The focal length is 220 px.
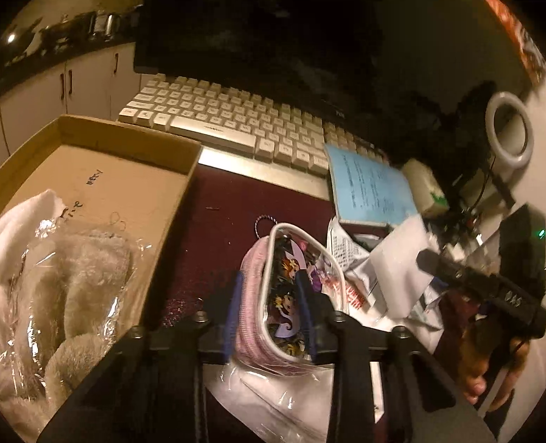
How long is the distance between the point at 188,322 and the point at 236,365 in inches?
2.21

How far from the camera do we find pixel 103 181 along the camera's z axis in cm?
15.2

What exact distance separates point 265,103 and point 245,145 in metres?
0.107

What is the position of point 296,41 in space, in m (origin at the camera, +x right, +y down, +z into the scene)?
(0.034, -0.251, 0.223)

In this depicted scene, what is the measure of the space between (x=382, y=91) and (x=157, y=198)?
0.353 metres

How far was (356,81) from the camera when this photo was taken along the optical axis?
0.265 meters

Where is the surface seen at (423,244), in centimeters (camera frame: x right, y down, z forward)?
(14.2, 2.1, 16.8)

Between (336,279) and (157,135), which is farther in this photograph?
(157,135)

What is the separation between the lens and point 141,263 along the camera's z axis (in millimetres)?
123

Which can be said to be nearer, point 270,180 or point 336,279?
point 336,279

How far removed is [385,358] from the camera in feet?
0.219

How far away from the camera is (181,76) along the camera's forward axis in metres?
0.256

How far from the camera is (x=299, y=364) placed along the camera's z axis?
9.3 centimetres

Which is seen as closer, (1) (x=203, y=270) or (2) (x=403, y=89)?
(1) (x=203, y=270)

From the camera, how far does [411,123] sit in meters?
0.307

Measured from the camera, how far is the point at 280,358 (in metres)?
0.090

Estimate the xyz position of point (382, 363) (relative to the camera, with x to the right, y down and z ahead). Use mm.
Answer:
(46, 59, 68)

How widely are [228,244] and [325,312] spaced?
0.104 m

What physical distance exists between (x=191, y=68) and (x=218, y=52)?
4.9cm

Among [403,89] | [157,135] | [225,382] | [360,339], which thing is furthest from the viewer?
[403,89]

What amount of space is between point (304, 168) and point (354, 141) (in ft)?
0.457

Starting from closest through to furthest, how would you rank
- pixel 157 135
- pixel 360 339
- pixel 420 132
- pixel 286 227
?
pixel 360 339 → pixel 286 227 → pixel 157 135 → pixel 420 132

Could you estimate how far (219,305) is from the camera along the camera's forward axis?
0.089 m
